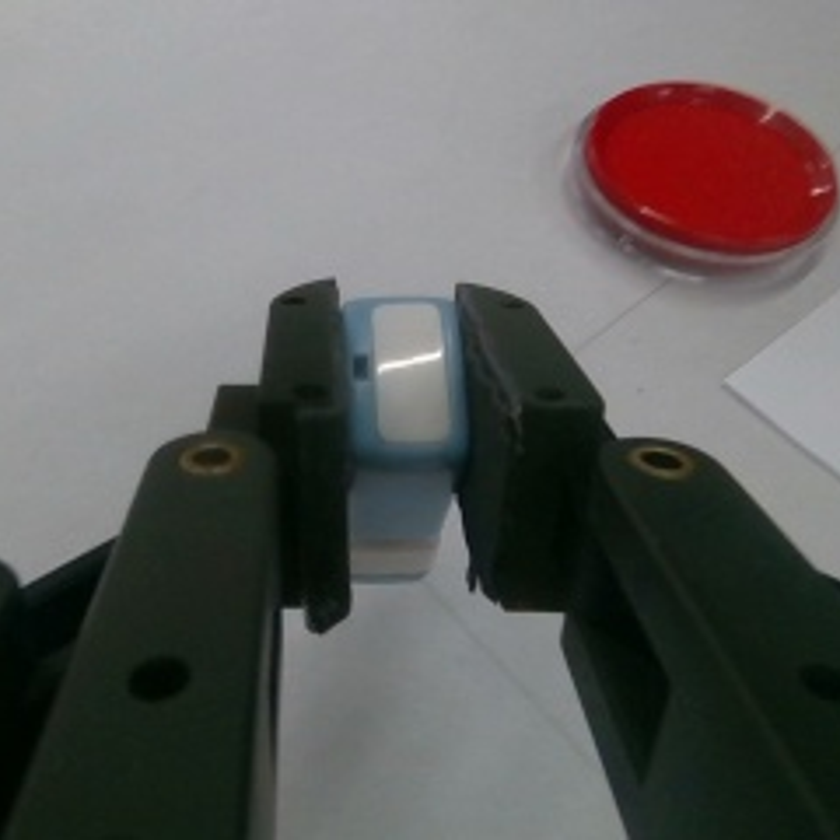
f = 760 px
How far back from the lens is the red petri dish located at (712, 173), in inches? about 9.1 inches
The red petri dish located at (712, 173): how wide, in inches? about 3.0 inches
